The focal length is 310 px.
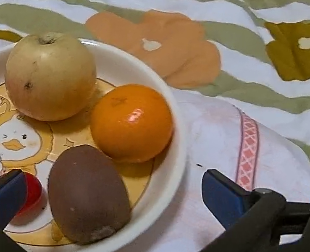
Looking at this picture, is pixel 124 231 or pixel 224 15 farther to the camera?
pixel 224 15

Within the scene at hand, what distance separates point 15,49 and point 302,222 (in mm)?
216

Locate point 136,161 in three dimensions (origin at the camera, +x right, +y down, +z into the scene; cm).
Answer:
(-1.3, 2.5, 21.6)

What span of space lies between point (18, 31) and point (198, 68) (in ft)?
1.230

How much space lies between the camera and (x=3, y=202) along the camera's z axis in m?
0.102

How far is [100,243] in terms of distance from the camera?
172mm

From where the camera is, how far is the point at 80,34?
58.6 cm

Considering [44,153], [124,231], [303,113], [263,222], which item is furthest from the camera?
[303,113]

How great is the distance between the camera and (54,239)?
0.190 m

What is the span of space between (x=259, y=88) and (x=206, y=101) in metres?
0.302

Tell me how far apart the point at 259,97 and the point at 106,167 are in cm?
42.6

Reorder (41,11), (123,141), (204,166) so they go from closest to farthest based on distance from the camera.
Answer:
(123,141)
(204,166)
(41,11)

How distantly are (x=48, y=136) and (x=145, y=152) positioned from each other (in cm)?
8.2

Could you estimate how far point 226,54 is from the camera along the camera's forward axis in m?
0.599

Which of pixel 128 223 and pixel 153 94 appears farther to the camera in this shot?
pixel 153 94

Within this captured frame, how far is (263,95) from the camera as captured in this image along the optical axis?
552mm

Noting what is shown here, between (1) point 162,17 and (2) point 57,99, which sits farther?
(1) point 162,17

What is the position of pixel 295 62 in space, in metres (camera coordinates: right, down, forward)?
(0.315, -0.133, 0.636)

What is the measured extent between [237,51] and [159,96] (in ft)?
1.454

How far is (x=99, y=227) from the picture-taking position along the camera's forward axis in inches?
6.83

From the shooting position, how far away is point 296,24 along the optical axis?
2.350ft

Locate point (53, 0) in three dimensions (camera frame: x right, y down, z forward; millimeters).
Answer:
(-229, -289, 653)

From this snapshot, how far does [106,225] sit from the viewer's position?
175mm
